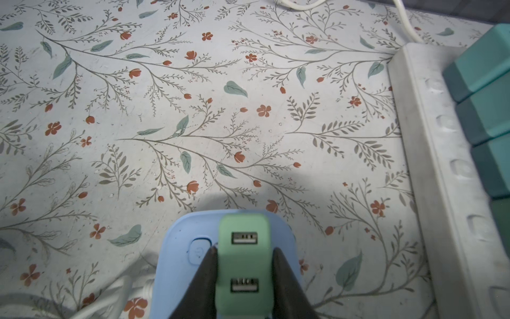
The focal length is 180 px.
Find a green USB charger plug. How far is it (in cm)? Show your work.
Pixel: (245, 297)
Edges: (217, 265), (271, 265)
Span in pixels = 271 - 217 = 54 px
Real span: about 2.4 cm
Distance from the camera = focal length * real span / span in pixels = 180 * 2.4 / 54 = 8.0 cm
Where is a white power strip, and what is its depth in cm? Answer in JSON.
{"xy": [425, 99], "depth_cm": 17.3}
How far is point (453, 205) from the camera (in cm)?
13.4
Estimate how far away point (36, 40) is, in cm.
25.5
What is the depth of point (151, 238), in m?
0.156
